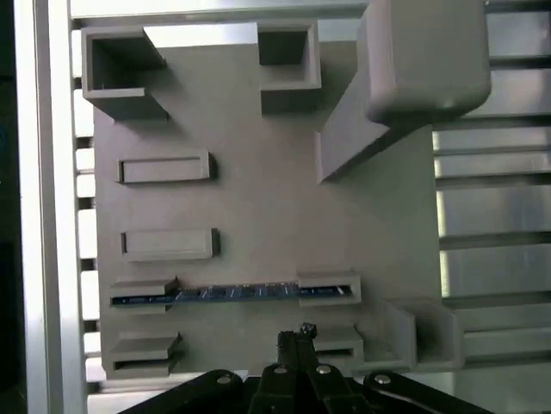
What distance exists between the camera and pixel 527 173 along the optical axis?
0.748 ft

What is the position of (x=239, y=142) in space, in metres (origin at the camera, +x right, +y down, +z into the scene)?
(-0.022, -0.044, 0.217)

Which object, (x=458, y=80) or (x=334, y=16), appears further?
(x=334, y=16)

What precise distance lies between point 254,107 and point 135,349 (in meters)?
0.161

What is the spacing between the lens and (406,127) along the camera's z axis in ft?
0.320

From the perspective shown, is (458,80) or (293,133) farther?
(293,133)

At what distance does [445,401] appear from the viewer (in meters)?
0.094

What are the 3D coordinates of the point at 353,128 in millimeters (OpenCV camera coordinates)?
(32, -33, 136)

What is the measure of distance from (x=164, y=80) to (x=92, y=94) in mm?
52

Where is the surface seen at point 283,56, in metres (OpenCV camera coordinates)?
(0.006, -0.095, 0.209)

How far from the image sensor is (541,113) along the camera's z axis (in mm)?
228

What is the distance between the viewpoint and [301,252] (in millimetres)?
217

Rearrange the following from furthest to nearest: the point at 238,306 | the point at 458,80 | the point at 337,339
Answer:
1. the point at 238,306
2. the point at 337,339
3. the point at 458,80

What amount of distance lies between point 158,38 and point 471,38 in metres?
0.204

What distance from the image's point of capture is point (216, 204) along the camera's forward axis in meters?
0.216

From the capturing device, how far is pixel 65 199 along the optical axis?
0.726 feet

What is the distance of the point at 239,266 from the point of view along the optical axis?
21.5 cm

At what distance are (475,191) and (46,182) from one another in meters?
0.285

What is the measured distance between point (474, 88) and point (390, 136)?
0.031 meters

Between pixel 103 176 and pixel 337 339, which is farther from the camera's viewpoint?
pixel 103 176

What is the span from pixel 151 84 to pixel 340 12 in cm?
13.5

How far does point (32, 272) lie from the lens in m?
0.218

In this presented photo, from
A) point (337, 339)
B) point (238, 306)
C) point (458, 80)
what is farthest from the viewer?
point (238, 306)
